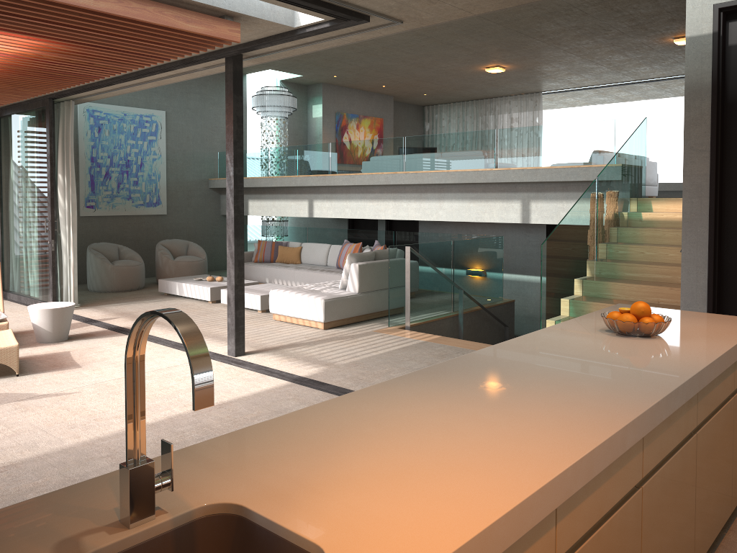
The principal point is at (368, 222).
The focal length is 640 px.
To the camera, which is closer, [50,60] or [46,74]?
[50,60]

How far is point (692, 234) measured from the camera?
484cm

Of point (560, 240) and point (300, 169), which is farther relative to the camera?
point (300, 169)

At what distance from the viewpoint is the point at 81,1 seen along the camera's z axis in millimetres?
4011

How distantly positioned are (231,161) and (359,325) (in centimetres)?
273

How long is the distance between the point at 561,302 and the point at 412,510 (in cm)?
534

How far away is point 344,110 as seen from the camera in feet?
51.6

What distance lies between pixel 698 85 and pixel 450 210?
5180 millimetres

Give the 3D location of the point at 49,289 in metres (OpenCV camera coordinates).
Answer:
(-4.39, 0.91, 8.74)

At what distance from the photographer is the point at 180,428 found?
435 centimetres

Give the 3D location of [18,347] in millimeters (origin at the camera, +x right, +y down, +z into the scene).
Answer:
(-3073, 1091, 5582)

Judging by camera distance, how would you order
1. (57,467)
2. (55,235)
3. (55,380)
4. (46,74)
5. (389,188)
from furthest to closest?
(389,188)
(55,235)
(46,74)
(55,380)
(57,467)

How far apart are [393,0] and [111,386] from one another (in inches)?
151

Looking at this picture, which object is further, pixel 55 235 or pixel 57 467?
pixel 55 235

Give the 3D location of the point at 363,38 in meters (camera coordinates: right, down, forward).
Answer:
(-0.04, -1.62, 5.58)

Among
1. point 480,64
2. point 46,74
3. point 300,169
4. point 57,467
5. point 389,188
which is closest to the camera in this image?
point 57,467

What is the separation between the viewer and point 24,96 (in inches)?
296

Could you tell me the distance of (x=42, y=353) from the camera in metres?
6.43

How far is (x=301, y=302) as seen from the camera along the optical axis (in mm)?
7656

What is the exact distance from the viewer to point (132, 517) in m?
1.25

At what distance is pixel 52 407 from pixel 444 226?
26.6 ft

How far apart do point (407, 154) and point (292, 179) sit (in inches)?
99.9

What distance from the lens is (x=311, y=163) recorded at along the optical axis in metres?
11.6
